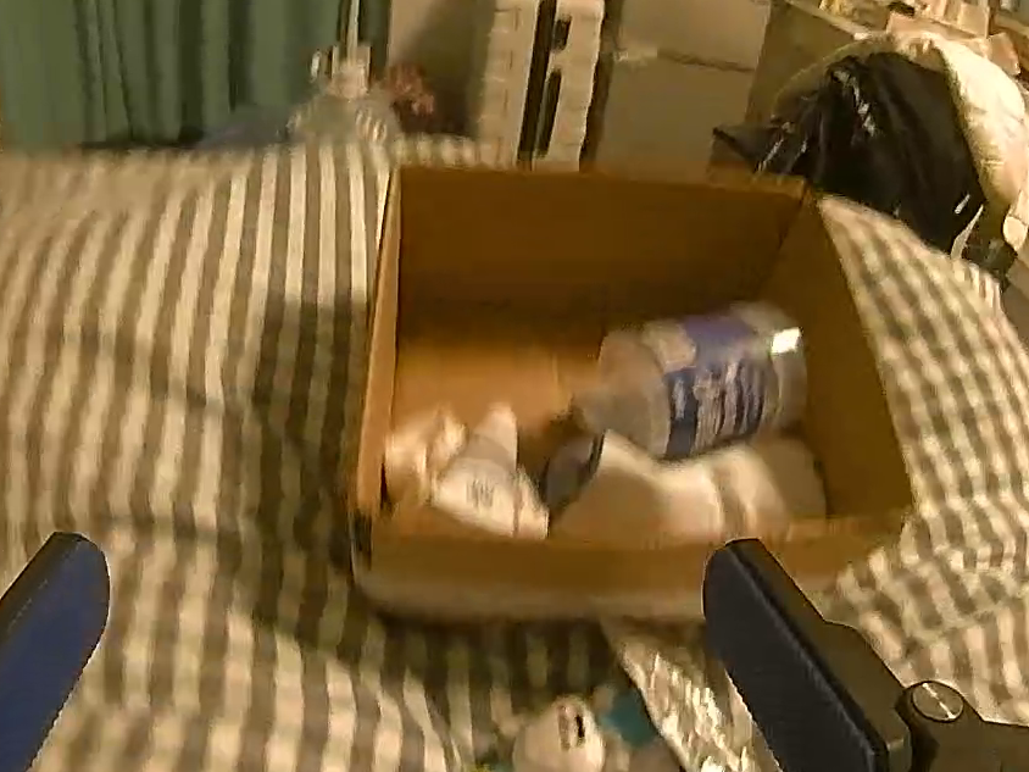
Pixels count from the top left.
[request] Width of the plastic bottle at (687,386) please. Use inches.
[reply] About 2.4 in.
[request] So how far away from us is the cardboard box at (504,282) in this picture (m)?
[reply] About 0.404 m.
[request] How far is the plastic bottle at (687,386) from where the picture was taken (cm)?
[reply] About 30.6 cm.
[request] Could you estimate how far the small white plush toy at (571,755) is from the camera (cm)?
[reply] About 24.1 cm.
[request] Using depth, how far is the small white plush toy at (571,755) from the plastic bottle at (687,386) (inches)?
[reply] About 6.3 in.
